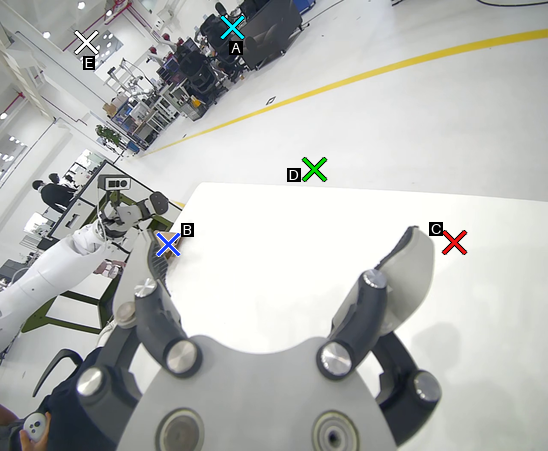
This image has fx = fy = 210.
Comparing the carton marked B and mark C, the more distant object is the carton marked B.
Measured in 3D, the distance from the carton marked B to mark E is 694 centimeters.
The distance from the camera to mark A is 315 centimeters.
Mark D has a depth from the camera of 137 centimeters.
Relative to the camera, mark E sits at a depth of 441 centimeters.
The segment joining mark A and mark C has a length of 427 centimeters.
